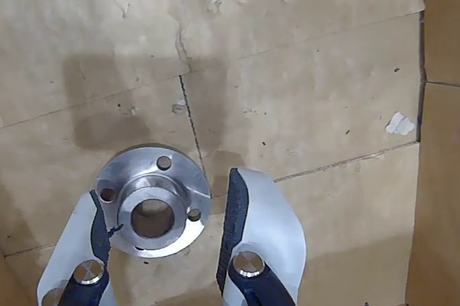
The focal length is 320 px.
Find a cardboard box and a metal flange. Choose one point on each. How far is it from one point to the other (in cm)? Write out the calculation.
Cardboard box: at (311, 96), depth: about 14.4 cm
Metal flange: at (153, 209), depth: about 14.3 cm
Gap in the image plane: about 8.8 cm
Depth gap = 14.4 - 14.3 = 0.1 cm
Straight-line distance = sqrt(gap in the image plane^2 + depth gap^2) = sqrt(8.8^2 + 0.1^2) = 8.8 cm
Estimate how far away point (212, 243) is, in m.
0.172
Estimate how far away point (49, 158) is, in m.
0.144
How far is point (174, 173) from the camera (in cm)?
14.7
